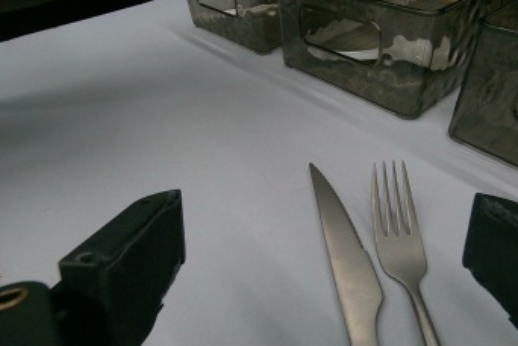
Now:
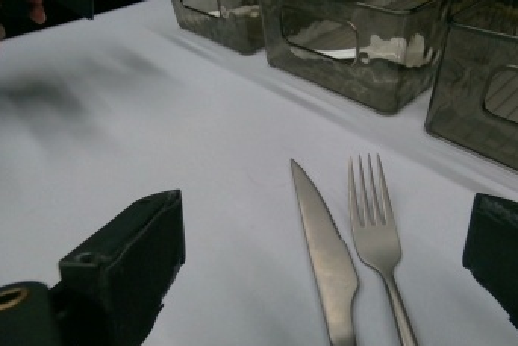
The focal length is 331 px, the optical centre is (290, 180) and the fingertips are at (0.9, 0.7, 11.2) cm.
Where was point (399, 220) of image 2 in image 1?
[423, 230]
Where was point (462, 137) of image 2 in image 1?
[488, 144]
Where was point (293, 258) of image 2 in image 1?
[312, 268]
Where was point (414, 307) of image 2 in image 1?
[443, 325]
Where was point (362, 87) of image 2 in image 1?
[383, 89]
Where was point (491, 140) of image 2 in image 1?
out of view
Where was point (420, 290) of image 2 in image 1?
[448, 306]
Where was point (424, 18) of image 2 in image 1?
[452, 20]
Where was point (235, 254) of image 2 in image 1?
[251, 261]
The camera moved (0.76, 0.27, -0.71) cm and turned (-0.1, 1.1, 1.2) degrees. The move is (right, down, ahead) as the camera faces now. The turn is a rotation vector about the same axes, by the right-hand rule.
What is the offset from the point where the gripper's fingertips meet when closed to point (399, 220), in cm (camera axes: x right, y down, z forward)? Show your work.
Same point in image 1: (423, 230)
Lens distortion: small
Corrected for the turn = (423, 230) rotated by (0.1, -1.1, -1.2) degrees = (417, 226)
Disparity in x = 417 - 399 = 18 px
Pixels from centre = 417 - 290 = 127 px
Depth = (focal length * move right - pixels from centre * move ahead) / disparity = (331 * 0.76 - 127 * (-0.71)) / 18 = (251.56 - (-90.17)) / 18 = 341.73 / 18 = 19.0 cm
Right of the camera = (x - centre x) * depth / focal length = (399 - 290) * 19.0 / 331 = 6.3 cm
Down from the camera = (y - centre y) * depth / focal length = (220 - 180) * 19.0 / 331 = 2.3 cm
From the fingertips = (right, down, depth) - fingertips = (6.3, 2.3, 19.0) - (0.9, 0.7, 11.2) = (5.4, 1.6, 7.8) cm
Between the fingers? no
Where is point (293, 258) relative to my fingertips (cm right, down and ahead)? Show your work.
Same point in image 1: (312, 268)
Lens distortion: small, but the parallax is too slight for a reliable depth
Depth by eye ~ 17.5 cm
Right of the camera = (x - centre x) * depth / focal length = (293 - 290) * 17.5 / 331 = 0.2 cm
Down from the camera = (y - centre y) * depth / focal length = (258 - 180) * 17.5 / 331 = 4.1 cm
From the fingertips = (right, down, depth) - fingertips = (0.2, 4.1, 17.5) - (0.9, 0.7, 11.2) = (-0.7, 3.4, 6.3) cm
Between the fingers? no
